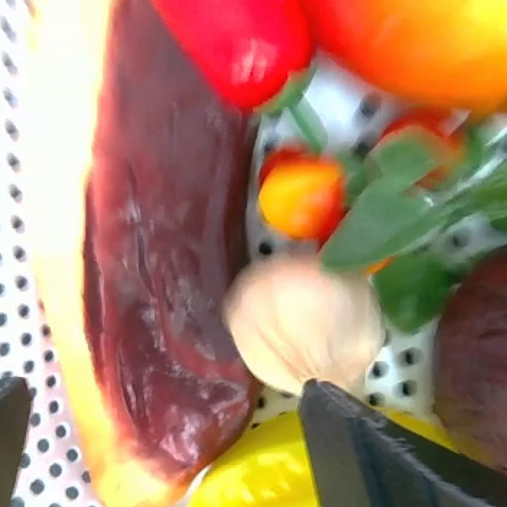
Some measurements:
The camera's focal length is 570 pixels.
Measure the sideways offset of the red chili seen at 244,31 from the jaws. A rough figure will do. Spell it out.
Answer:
Right: two centimetres
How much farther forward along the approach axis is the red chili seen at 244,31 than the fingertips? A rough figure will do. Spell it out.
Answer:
Seven centimetres
